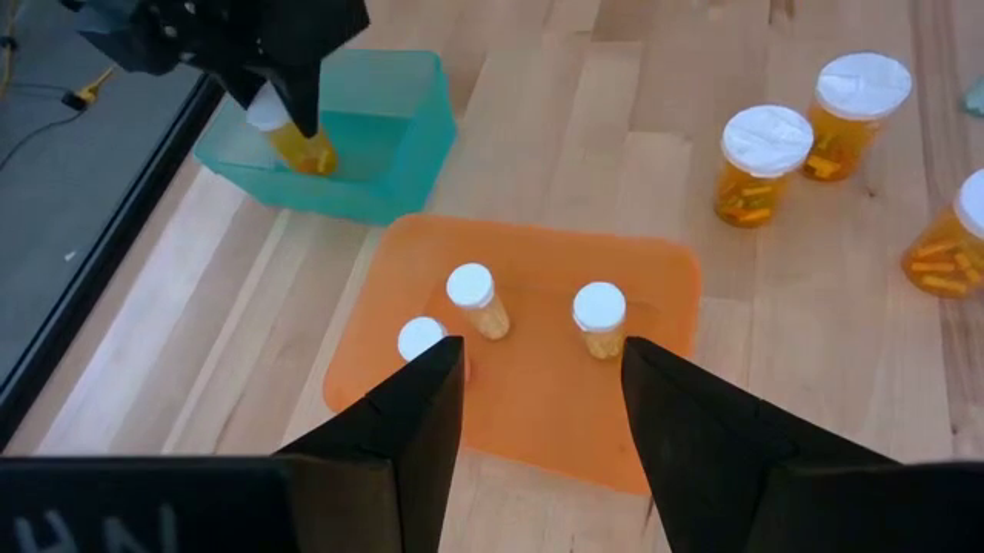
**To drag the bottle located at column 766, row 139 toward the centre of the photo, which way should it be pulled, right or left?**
left

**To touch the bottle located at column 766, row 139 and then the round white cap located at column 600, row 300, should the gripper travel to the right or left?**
left

